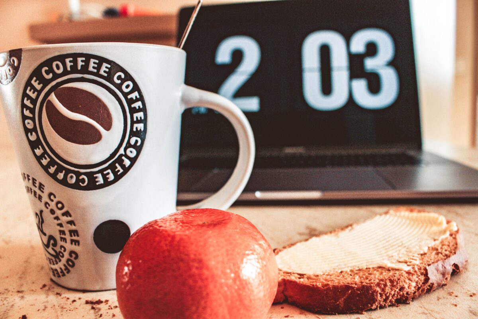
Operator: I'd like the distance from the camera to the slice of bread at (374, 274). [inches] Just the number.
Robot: 10.7
